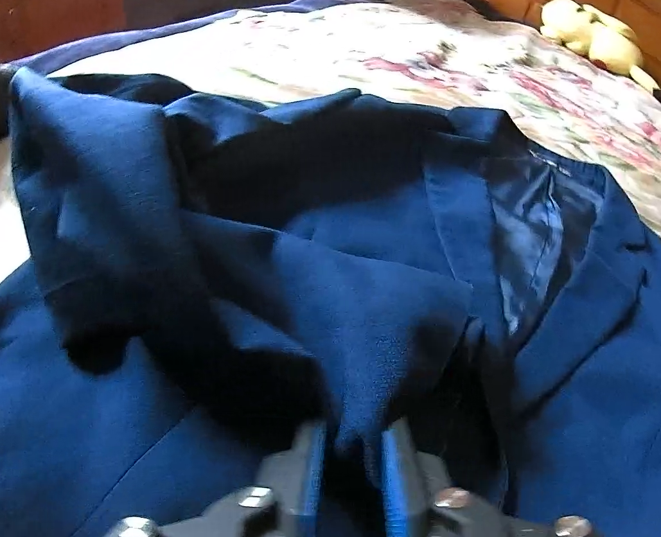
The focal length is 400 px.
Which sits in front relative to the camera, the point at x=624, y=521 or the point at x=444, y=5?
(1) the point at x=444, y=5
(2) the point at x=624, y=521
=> (2)
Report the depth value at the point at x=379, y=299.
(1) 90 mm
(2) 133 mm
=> (2)
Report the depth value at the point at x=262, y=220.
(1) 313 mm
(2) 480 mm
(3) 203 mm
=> (3)
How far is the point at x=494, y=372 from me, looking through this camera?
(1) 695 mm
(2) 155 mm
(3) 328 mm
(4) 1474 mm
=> (2)
